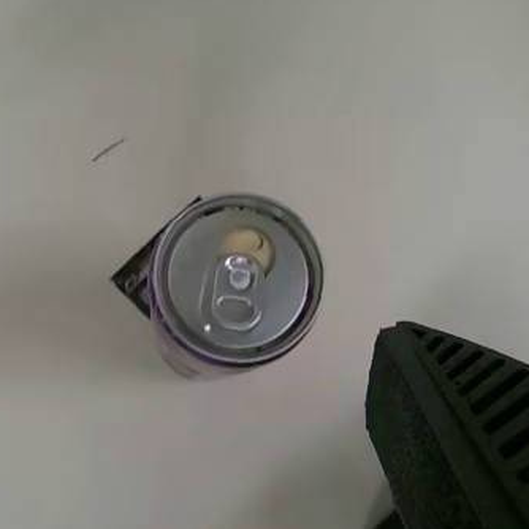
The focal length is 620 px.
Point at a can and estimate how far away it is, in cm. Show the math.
Pixel: (238, 268)
Endpoints: (228, 195), (244, 369)
Apparent size = √((244 − 228)² + (369 − 195)²) = 175 px
Actual size ≈ 5.6 cm
Distance from the camera = focal length × actual size ÷ apparent size = 620 × 5.6 ÷ 175 = 19.8 cm
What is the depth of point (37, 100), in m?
0.362
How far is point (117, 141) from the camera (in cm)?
36.1
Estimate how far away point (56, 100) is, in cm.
36.3
